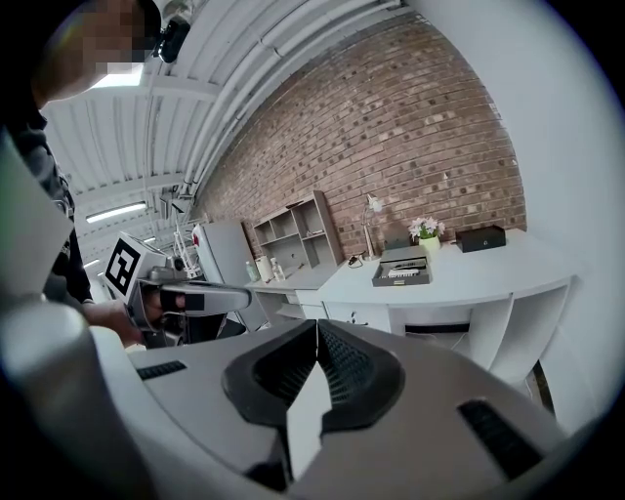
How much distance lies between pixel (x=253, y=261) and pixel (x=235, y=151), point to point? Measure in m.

1.51 m

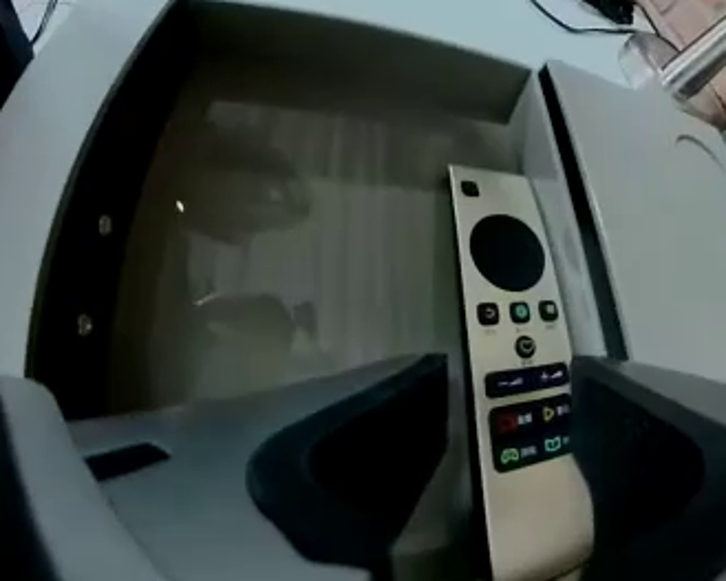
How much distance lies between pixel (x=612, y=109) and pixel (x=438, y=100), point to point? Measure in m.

0.10 m

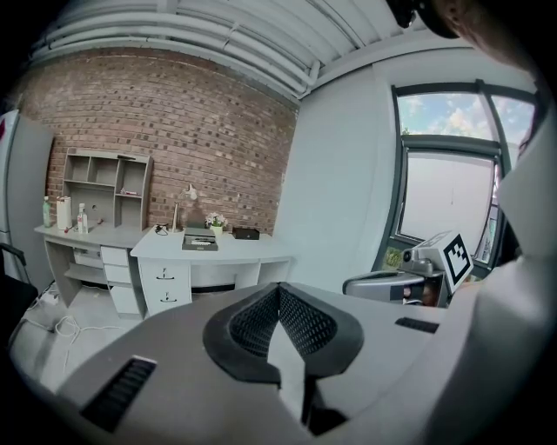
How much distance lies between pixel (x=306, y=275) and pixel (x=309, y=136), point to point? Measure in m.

1.49 m

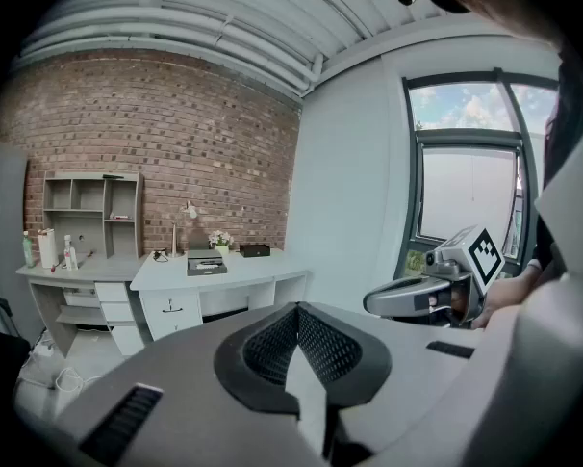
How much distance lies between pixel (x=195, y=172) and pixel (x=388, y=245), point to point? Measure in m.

1.54 m

